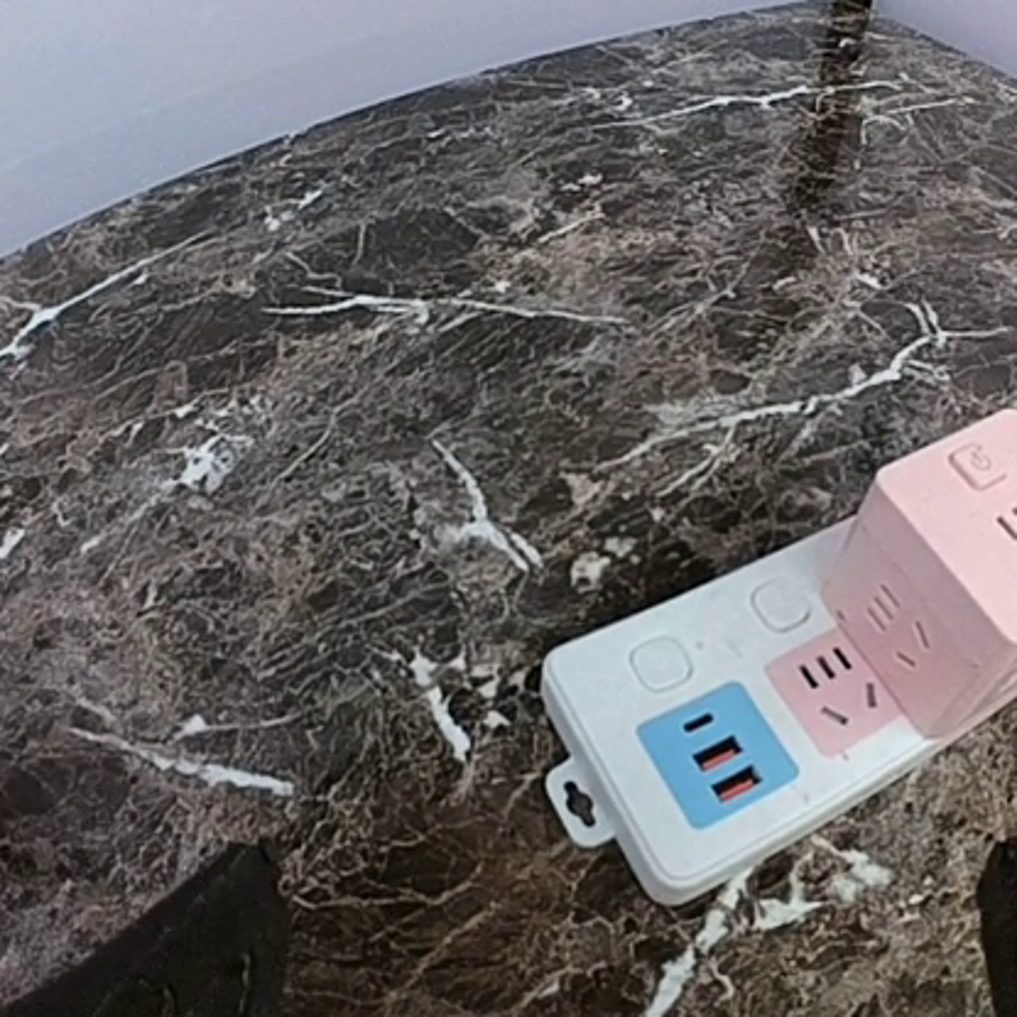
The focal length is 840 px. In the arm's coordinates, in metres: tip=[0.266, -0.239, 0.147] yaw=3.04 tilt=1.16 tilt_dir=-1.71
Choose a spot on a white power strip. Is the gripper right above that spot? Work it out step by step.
White power strip: at (689, 657)
Spot straight below the gripper: (596, 1000)
Gap right in the image ≈ 0.024 m
Gap up in the image ≈ 0.093 m
Image right, in the arm's axes = (cos(yaw), sin(yaw)) = (cos(3.04), sin(3.04)) = (-0.995, 0.101)
Image up, in the arm's axes = (-sin(yaw), cos(yaw)) = (-0.101, -0.995)
Move = gap right × image right + gap up × image up = 0.024 × (-0.995, 0.101) + 0.093 × (-0.101, -0.995) = (-0.033, -0.090) m
New position = tip + move = (0.266, -0.239) + (-0.033, -0.090) = (0.233, -0.329) m
Length of the move = √((-0.033)² + (-0.090)²) = 0.096 m
Lined up (within 0.02 m)? 0.096 ≥ 0.02, so no
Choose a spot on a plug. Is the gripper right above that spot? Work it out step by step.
Plug: at (983, 547)
Spot straight below the gripper: (596, 1000)
Gap right in the image ≈ 0.089 m
Gap up in the image ≈ 0.091 m
Image right, in the arm's axes = (cos(yaw), sin(yaw)) = (cos(3.04), sin(3.04)) = (-0.995, 0.101)
Image up, in the arm's axes = (-sin(yaw), cos(yaw)) = (-0.101, -0.995)
Move = gap right × image right + gap up × image up = 0.089 × (-0.995, 0.101) + 0.091 × (-0.101, -0.995) = (-0.098, -0.082) m
New position = tip + move = (0.266, -0.239) + (-0.098, -0.082) = (0.168, -0.321) m
Length of the move = √((-0.098)² + (-0.082)²) = 0.128 m
Lined up (within 0.02 m)? 0.128 ≥ 0.02, so no
